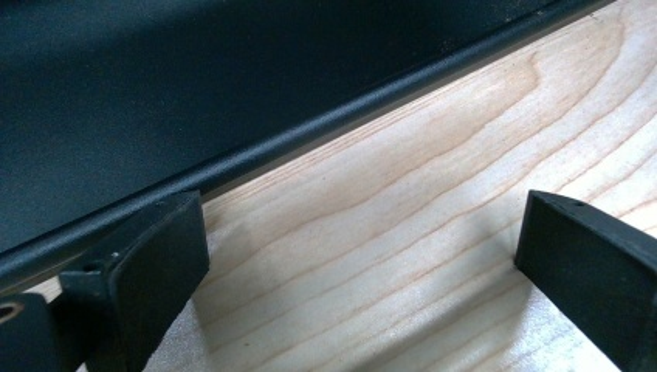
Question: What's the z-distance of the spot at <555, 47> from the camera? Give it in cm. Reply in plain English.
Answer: The distance between the lens and the spot at <555, 47> is 14.7 cm.

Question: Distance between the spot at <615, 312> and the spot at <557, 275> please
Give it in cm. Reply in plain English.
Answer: The distance separating the spot at <615, 312> and the spot at <557, 275> is roughly 1.6 cm.

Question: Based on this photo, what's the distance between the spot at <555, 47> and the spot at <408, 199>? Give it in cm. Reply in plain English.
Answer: The distance separating the spot at <555, 47> and the spot at <408, 199> is roughly 9.8 cm.

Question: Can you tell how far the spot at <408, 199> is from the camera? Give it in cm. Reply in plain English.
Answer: The spot at <408, 199> appears at a camera distance of 12.9 cm.

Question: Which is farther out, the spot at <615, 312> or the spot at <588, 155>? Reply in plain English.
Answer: Of the two, the spot at <615, 312> and the spot at <588, 155>, the farther is the spot at <588, 155>.

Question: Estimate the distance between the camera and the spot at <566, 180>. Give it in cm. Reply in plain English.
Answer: Relative to the camera, the spot at <566, 180> sits at a depth of 13.1 cm.

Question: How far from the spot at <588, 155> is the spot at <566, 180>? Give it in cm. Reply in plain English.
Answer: Measured in 3D, the distance from the spot at <566, 180> to the spot at <588, 155> is 1.5 cm.

